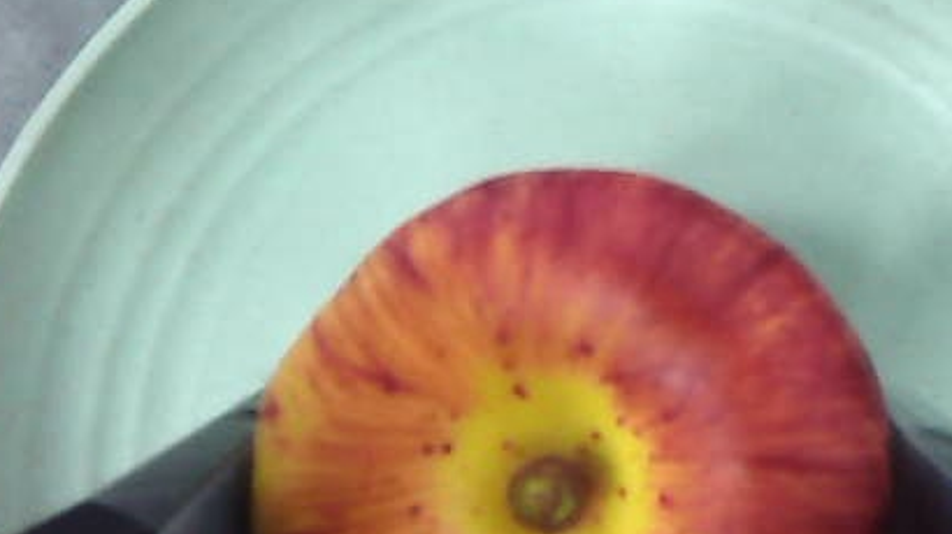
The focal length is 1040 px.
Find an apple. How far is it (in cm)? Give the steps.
Pixel: (574, 435)
Opposite edges: (254, 467), (888, 467)
Size in pixels = 888 - 254 = 634 px
Actual size: about 6.1 cm
Depth = focal length * actual size / size in pixels = 1040 * 6.1 / 634 = 10.0 cm
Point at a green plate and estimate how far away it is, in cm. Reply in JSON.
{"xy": [776, 5], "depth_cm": 18.1}
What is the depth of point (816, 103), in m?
0.18
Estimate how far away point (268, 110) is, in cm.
18.8
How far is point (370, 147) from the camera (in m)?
0.18
